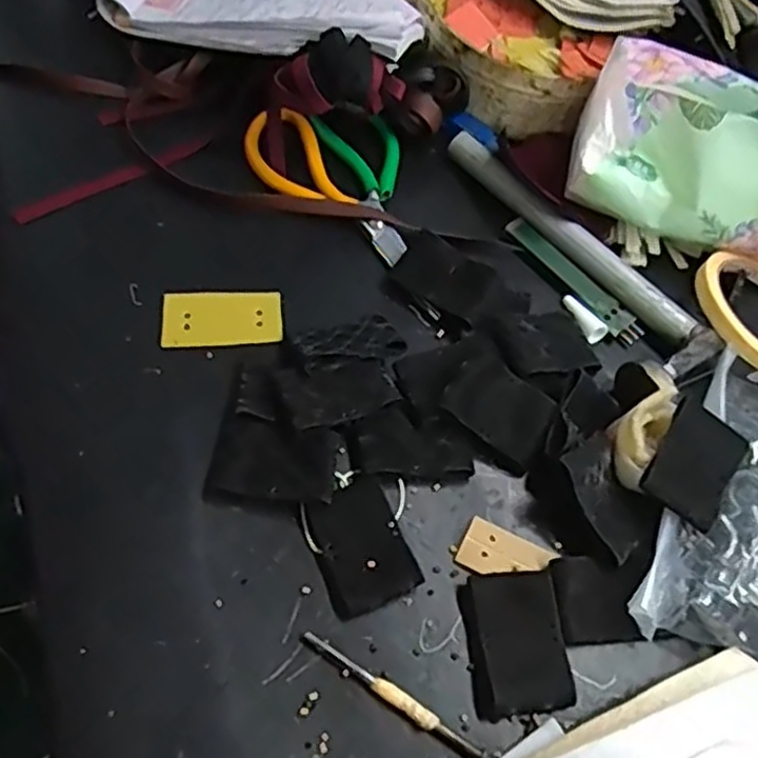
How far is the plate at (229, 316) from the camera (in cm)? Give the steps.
Edges: (161, 320), (282, 320)
Real size ≈ 7.0 cm
Size in the image = 282 − 161 = 121 px
Focal length ≈ 720 px
Depth = focal length × real size / size in the image = 720 × 7.0 / 121 = 41.7 cm
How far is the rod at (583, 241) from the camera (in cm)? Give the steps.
Edges: (452, 139), (689, 338)
Real size ≈ 19.9 cm
Size in the image = √((689 − 452)² + (338 − 139)²) = 309 px
Depth = focal length × real size / size in the image = 720 × 19.9 / 309 = 46.4 cm
